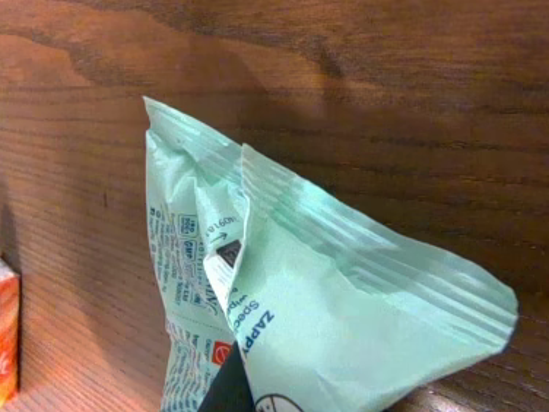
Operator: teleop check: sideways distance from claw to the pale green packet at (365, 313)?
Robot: right 0.5 inches
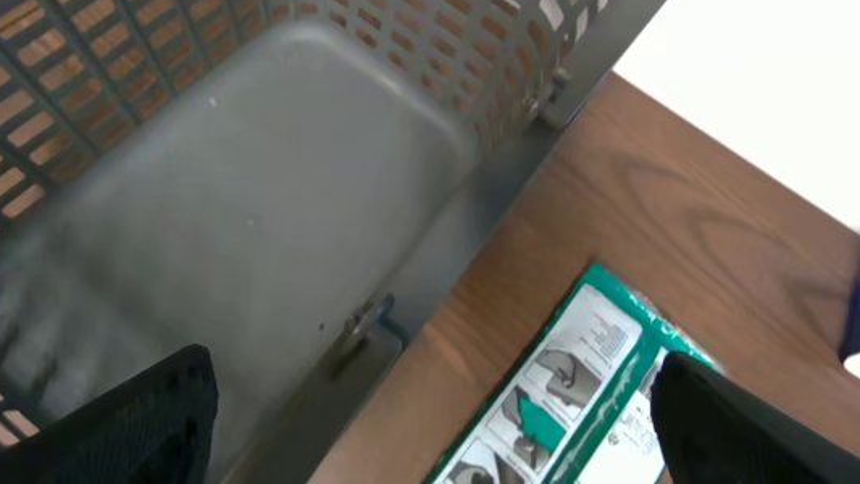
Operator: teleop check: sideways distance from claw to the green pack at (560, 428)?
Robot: right 3.6 inches
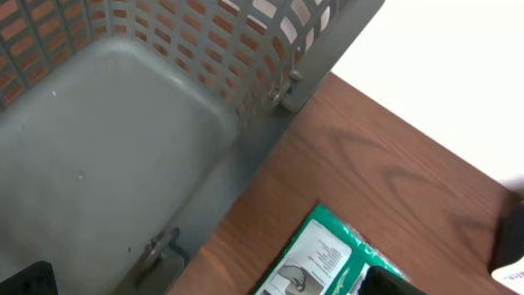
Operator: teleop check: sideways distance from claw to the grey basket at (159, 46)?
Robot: left 2.6 inches
